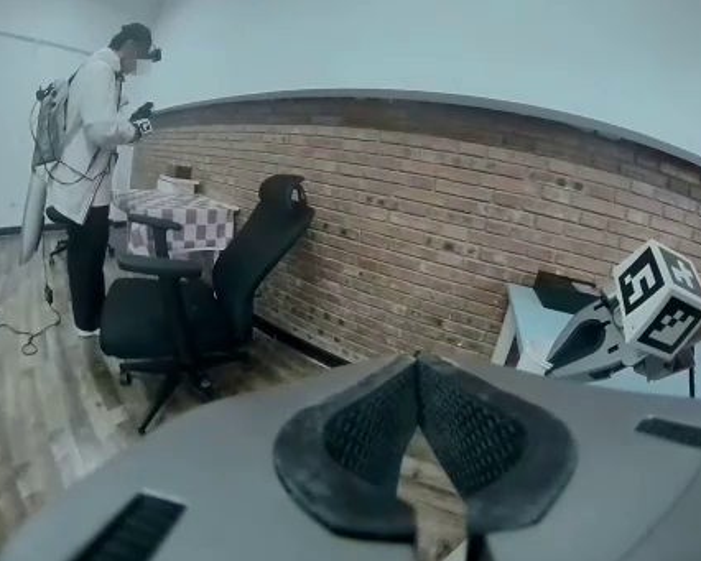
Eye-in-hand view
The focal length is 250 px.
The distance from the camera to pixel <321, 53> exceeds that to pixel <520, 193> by 13.7 cm.
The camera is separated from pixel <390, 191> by 102.9 cm.
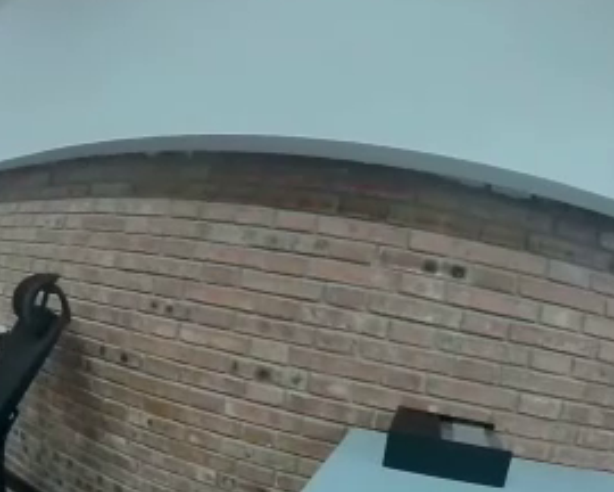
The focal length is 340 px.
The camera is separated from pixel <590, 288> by 66.5 cm.
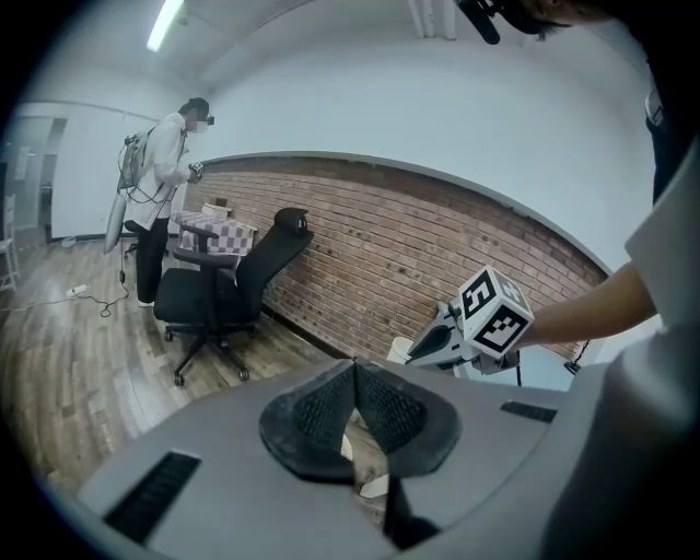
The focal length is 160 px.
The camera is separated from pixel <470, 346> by 18.1 cm.
